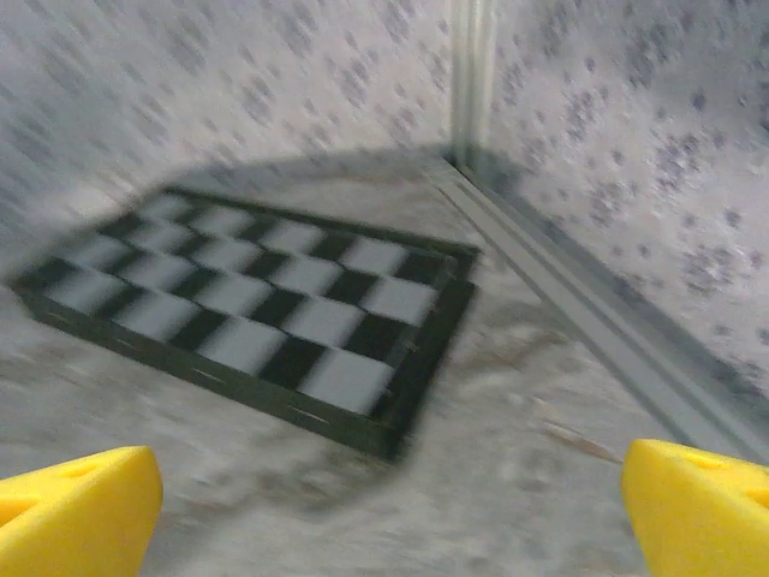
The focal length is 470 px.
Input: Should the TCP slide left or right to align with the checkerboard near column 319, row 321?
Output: left
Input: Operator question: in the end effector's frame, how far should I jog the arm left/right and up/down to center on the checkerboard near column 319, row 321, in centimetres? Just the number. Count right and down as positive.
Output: [-4.7, 8.8]
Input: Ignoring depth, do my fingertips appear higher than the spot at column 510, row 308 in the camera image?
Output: no
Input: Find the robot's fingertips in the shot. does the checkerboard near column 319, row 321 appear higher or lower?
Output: higher
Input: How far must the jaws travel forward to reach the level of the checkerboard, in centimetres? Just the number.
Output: 21.6
